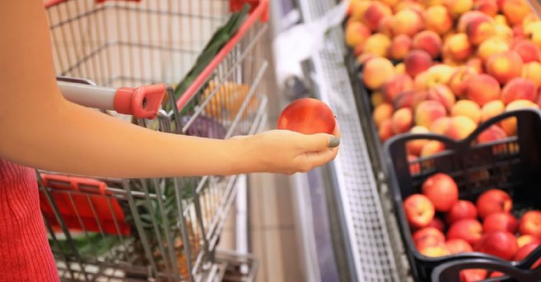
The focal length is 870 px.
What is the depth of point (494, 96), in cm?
173.0
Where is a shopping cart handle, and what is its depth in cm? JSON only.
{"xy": [113, 97], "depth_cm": 113.8}
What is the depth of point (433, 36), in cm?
196.7
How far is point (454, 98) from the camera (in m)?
1.860
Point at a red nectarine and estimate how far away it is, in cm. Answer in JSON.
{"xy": [307, 117], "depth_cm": 114.9}
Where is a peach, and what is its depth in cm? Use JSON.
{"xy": [498, 244], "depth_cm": 153.2}
